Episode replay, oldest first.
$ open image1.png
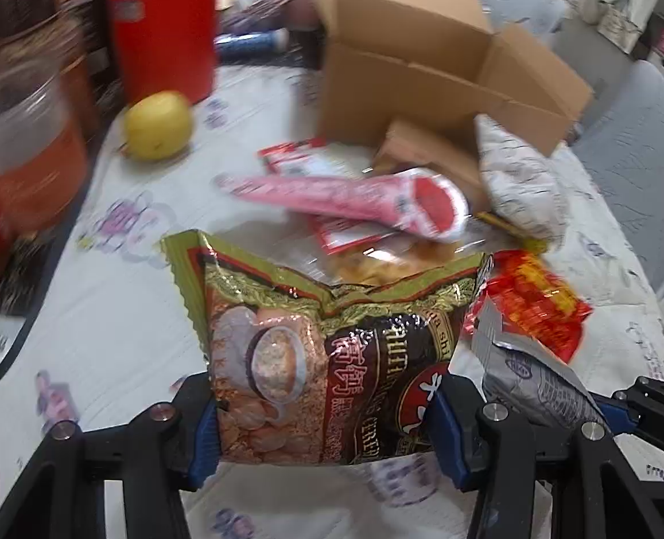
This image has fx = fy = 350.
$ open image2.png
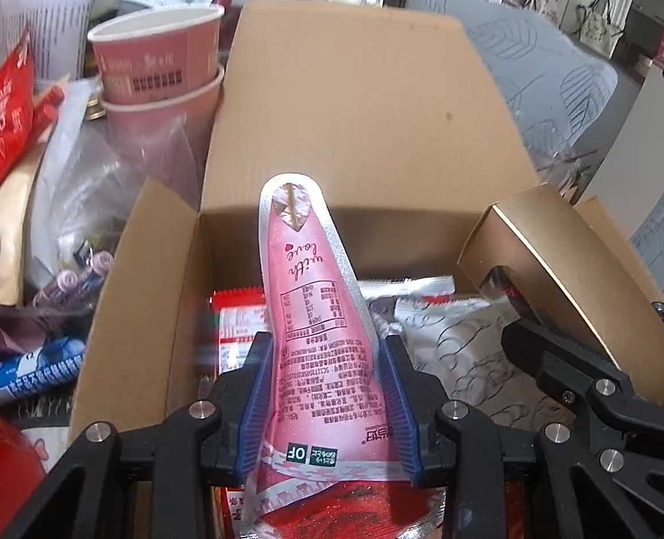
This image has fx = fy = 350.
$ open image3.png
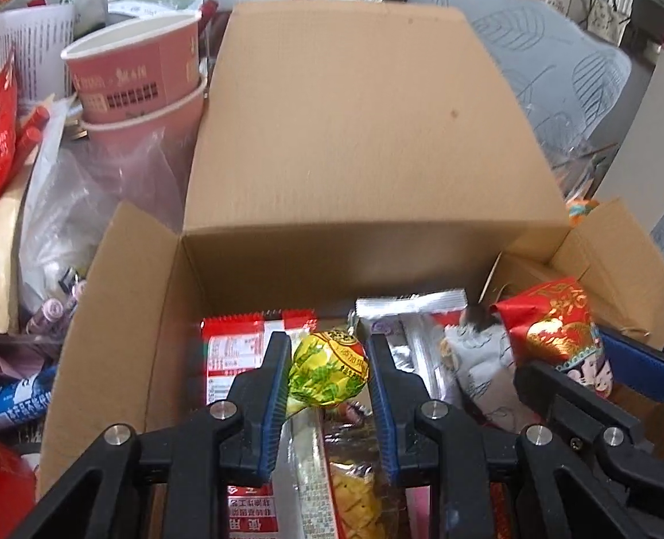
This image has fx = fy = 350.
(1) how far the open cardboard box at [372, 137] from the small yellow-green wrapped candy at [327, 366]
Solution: 0.137 m
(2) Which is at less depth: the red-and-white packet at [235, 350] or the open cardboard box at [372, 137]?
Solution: the red-and-white packet
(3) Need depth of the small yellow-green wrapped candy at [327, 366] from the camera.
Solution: 0.107 m
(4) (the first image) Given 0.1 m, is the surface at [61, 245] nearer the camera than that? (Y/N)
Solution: N
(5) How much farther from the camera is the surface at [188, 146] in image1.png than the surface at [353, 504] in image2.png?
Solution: 0.168 m
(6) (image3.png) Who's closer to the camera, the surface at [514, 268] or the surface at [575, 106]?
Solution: the surface at [514, 268]
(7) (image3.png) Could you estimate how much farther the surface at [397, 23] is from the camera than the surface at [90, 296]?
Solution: 0.143 m
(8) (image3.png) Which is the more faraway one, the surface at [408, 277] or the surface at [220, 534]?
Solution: the surface at [408, 277]
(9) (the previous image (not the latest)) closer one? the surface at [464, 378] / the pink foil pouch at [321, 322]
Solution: the pink foil pouch at [321, 322]
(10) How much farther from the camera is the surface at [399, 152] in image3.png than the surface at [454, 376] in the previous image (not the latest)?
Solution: 0.034 m
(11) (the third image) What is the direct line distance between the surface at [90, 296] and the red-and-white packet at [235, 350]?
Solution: 0.075 m
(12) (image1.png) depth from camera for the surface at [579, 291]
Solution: 0.255 m
